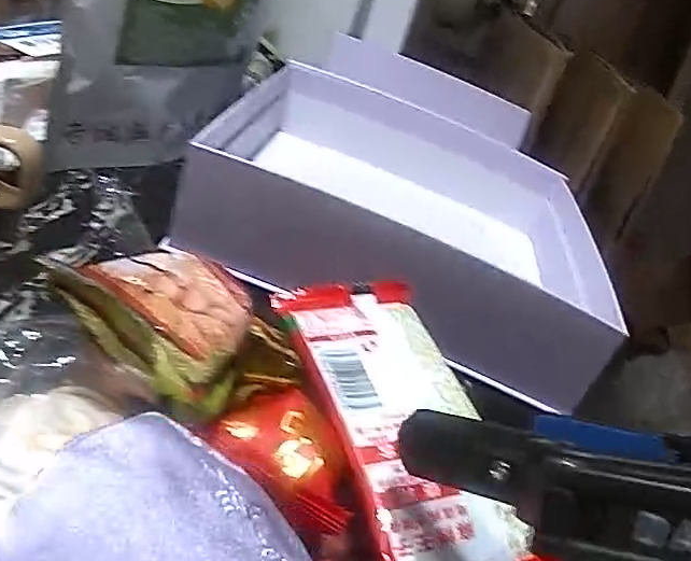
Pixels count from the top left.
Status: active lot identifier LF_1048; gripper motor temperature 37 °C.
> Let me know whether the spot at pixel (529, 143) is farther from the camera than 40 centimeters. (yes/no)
yes
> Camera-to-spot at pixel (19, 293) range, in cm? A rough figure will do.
~26 centimeters
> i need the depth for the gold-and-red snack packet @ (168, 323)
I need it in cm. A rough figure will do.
~18 centimeters
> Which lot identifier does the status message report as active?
The active lot identifier is LF_1048.
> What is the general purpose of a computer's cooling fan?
To remove excess heat
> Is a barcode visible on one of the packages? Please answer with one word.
Yes
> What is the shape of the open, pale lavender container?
A rectangular box
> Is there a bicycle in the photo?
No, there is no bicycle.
